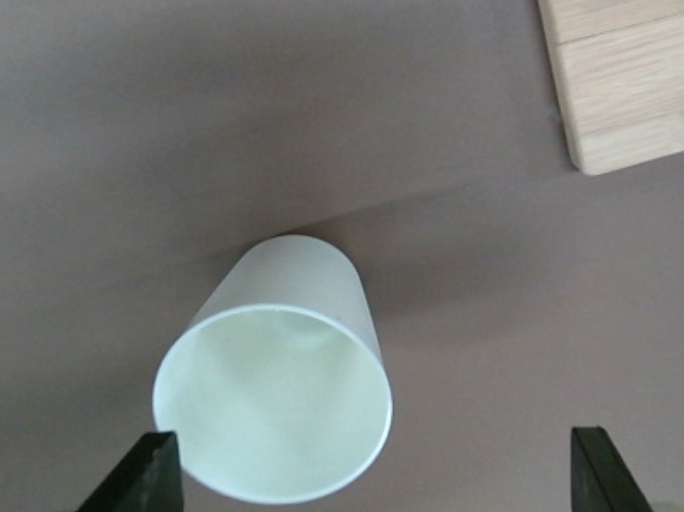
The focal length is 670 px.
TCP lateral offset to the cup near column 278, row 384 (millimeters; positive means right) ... -45
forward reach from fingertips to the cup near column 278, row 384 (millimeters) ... 101
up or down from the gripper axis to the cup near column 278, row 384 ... down
